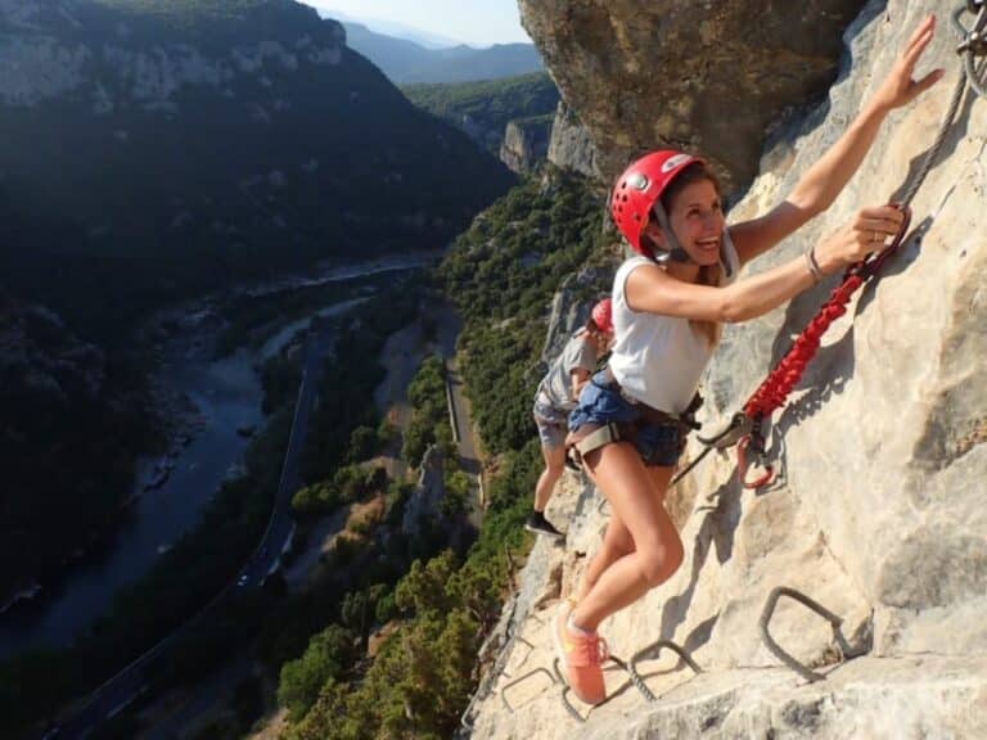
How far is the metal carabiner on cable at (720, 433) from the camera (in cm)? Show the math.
Endpoints: (700, 444), (750, 419)
Physical span ≈ 28.8 cm
Span in the image = sqrt((750 - 700)^2 + (444 - 419)^2) = 56 px
Focal length ≈ 800 px
Distance from the camera = focal length * physical span / span in the image = 800 * 28.8 / 56 = 411.4 cm
